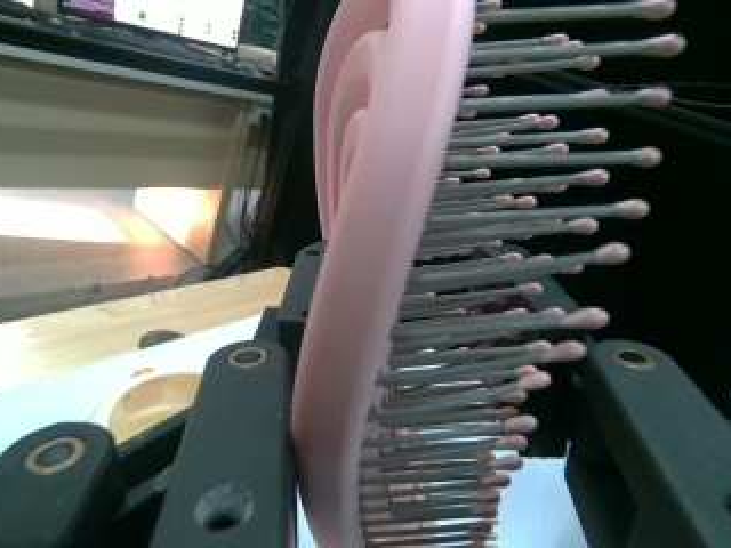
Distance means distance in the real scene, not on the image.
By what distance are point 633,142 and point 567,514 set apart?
864 millimetres

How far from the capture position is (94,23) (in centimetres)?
149.7

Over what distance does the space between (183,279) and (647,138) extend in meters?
1.48

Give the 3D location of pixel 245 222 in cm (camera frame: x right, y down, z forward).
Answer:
(-47.9, -20.5, 197.4)

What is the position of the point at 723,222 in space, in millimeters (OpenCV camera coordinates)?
(694, -100, 964)

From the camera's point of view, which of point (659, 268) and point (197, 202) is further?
point (197, 202)

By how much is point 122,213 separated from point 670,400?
2307 mm

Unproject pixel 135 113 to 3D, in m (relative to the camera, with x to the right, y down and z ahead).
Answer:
(-0.701, -0.492, 1.496)

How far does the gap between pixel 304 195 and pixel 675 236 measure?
0.99 meters

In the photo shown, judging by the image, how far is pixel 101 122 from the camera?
4.700 ft

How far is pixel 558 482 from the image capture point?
44.0 centimetres

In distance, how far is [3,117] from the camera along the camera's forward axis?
1.24 meters

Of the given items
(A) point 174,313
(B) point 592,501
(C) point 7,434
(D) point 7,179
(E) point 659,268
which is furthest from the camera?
(D) point 7,179

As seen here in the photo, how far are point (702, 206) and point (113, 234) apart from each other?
190.7 centimetres

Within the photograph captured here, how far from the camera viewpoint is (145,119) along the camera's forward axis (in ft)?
5.01

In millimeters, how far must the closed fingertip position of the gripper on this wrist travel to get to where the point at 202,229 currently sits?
1929

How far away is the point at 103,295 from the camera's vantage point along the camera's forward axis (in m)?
1.56

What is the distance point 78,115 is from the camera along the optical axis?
137.5 cm

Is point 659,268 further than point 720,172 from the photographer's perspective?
Yes

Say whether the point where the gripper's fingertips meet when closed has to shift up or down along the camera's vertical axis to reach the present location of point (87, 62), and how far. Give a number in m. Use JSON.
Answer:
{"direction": "up", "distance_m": 0.513}

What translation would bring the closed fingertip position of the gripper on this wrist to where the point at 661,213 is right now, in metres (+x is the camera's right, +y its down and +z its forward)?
(0.596, -0.126, 0.903)

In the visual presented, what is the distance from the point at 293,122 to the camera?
1452 millimetres

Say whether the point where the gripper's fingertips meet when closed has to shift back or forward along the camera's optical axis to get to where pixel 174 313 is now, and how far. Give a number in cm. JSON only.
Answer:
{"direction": "forward", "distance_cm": 39.2}

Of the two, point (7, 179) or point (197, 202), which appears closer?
point (7, 179)

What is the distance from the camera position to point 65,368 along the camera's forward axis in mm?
393

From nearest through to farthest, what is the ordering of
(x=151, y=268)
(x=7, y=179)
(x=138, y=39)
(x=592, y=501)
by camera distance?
(x=592, y=501), (x=7, y=179), (x=138, y=39), (x=151, y=268)

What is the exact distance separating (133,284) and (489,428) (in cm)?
179.5
